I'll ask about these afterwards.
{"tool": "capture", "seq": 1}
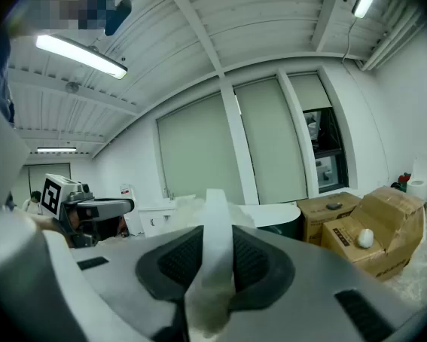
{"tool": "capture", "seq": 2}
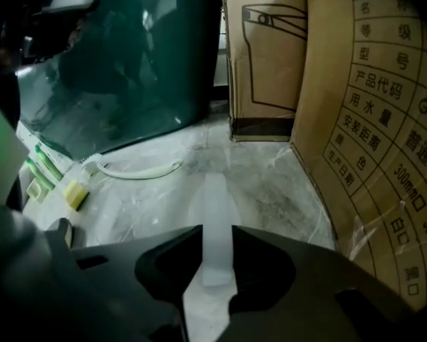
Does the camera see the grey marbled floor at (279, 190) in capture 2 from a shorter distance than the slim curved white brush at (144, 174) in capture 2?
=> yes
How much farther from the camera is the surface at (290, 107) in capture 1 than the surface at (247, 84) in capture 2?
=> 3.7 ft
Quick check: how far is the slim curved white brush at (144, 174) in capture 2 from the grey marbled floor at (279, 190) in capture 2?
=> 0.9 ft
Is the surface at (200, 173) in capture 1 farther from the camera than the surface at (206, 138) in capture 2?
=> yes
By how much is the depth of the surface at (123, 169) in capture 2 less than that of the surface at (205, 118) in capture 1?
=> 5.0 ft
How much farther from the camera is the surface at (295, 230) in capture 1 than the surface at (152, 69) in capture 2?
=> 2.3 ft
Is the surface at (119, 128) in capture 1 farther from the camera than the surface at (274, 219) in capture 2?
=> yes
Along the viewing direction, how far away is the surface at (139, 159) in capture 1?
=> 7.2 ft
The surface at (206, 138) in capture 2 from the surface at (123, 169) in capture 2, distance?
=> 0.8 ft
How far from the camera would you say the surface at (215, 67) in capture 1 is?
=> 4.2 ft
